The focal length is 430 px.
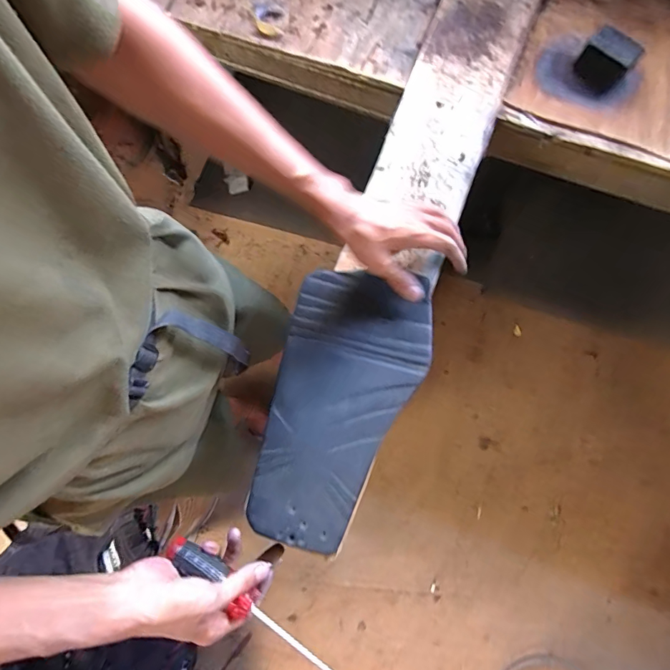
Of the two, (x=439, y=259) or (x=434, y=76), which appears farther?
(x=434, y=76)

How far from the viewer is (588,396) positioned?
139.7 centimetres

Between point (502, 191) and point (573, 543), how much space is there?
1.095m

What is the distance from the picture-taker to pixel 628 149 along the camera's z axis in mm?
588

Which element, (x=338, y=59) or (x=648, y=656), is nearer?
(x=338, y=59)

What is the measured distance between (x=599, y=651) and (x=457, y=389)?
911 mm

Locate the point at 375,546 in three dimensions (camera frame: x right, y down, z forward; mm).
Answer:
(126, 660, 1347)

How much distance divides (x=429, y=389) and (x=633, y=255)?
0.740 m

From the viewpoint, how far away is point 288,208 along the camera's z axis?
1474 millimetres

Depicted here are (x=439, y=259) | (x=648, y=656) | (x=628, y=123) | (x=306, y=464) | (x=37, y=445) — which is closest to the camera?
(x=37, y=445)

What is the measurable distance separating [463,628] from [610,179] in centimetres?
129.3

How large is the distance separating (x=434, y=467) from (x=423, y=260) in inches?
38.56

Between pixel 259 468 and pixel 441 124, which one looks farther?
pixel 441 124

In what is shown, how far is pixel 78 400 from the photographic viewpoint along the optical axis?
30.4cm

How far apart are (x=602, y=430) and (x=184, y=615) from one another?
141.4 centimetres

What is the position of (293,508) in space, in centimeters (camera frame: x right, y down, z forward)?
(-4.5, 18.8, 46.8)

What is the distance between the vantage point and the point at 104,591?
14.50 inches

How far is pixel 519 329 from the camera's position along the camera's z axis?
139.7 cm

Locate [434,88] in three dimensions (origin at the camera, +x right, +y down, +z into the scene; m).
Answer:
(0.138, -0.344, 0.602)

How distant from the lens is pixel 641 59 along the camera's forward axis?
0.600 metres

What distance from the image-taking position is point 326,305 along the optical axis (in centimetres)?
52.7

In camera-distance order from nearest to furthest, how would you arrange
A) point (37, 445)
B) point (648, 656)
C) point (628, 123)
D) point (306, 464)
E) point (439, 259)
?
point (37, 445) < point (306, 464) < point (439, 259) < point (628, 123) < point (648, 656)

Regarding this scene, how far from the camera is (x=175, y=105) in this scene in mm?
349
